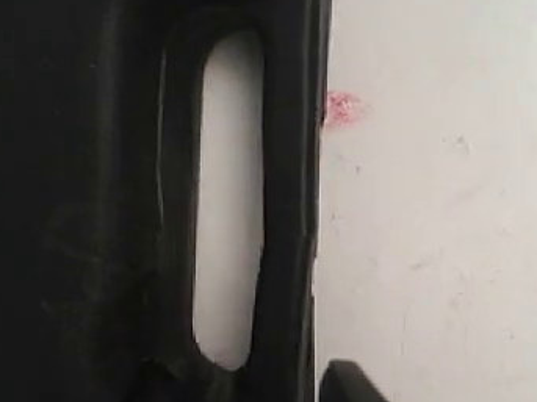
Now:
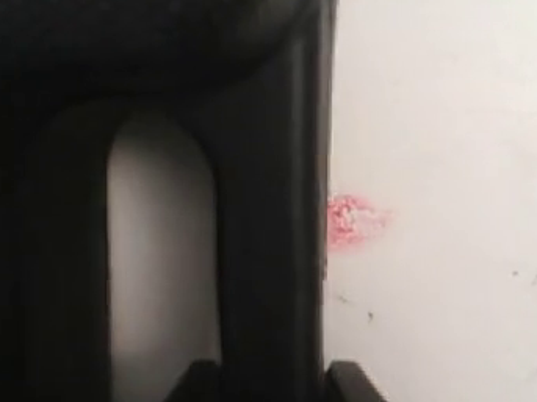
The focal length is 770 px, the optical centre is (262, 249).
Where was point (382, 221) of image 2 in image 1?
[366, 109]
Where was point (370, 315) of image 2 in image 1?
[357, 167]
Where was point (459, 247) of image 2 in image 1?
[410, 125]
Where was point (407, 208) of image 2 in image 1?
[381, 102]
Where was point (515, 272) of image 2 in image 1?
[443, 140]
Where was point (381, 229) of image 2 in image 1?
[365, 114]
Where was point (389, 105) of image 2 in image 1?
[371, 41]
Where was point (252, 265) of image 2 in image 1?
[282, 95]
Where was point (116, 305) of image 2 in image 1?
[207, 159]
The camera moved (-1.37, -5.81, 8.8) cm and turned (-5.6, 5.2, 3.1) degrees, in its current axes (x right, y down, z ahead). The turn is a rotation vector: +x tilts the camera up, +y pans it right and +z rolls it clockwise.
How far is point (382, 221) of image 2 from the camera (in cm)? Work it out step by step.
In image 1: (366, 109)
Lens distortion: small
Without the rotation = (366, 109) rotated by (5.6, -5.2, -3.1) degrees = (287, 27)
Parallax in y = 27 - 221 = -194 px
Pixels from centre = 27 - 249 = -222 px
Depth = (focal length * move down - pixels from centre * move ahead) / parallax = (770 * (-5.81) - (-222) * 8.8) / (-194) = (-4473.7 - (-1953.6)) / (-194) = -2520.1 / (-194) = 13.0 cm
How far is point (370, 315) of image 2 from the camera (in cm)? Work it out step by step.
In image 1: (357, 167)
Lens distortion: small
Without the rotation = (357, 167) rotated by (5.6, -5.2, -3.1) degrees = (281, 87)
Parallax in y = 87 - 315 = -228 px
Pixels from centre = 87 - 249 = -162 px
Depth = (focal length * move down - pixels from centre * move ahead) / parallax = (770 * (-5.81) - (-162) * 8.8) / (-228) = (-4473.7 - (-1425.6)) / (-228) = -3048.1 / (-228) = 13.4 cm
